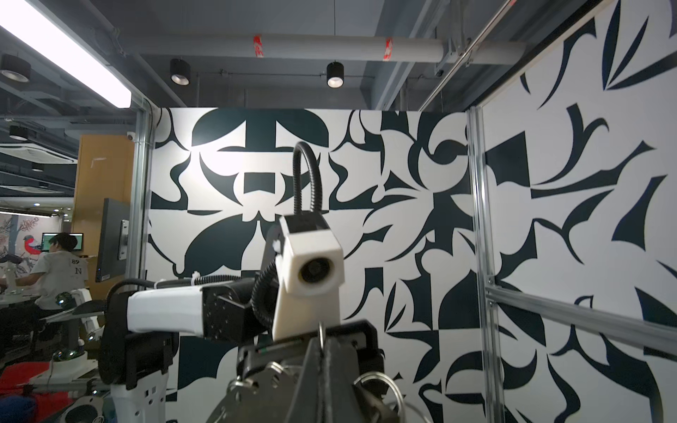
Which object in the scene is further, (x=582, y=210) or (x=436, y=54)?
(x=436, y=54)

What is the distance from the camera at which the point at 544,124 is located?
0.55 meters

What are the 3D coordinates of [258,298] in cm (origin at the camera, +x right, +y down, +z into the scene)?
(-5.4, 6.5, 19.6)

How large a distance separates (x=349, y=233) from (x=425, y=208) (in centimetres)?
25.4

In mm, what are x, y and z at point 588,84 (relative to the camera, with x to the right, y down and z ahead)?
(517, -237, 463)

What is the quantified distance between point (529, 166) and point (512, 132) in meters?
0.11

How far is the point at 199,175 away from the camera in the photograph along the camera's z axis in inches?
28.61

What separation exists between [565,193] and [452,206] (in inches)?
10.69

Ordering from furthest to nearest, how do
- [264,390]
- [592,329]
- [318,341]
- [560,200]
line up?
[560,200] > [592,329] > [264,390] > [318,341]

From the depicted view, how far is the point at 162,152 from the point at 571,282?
3.579ft

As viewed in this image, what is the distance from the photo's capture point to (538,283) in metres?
0.57

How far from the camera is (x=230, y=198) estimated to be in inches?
28.43

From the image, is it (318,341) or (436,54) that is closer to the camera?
(318,341)

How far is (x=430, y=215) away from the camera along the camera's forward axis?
0.75 m

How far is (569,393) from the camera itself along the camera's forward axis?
1.642 ft

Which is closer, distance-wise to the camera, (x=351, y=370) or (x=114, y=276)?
(x=351, y=370)

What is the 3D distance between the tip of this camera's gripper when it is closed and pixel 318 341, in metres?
0.008

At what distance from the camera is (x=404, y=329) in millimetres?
709

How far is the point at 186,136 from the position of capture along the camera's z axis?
0.74 m

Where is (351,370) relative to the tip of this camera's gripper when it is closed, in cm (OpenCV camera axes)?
(1.8, 3.8, 4.9)

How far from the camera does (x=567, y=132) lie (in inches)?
19.66

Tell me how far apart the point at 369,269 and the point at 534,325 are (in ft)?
1.36

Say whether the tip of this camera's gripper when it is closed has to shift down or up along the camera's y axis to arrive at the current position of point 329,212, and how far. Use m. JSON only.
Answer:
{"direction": "up", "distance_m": 0.057}

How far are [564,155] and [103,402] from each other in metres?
1.36

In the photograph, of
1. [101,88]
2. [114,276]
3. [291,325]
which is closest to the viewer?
[291,325]

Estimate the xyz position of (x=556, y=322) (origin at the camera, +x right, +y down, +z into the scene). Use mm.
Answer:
(518, 223, 524)

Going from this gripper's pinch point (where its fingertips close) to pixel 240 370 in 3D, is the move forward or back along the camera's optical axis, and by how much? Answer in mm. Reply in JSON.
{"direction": "forward", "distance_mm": 58}
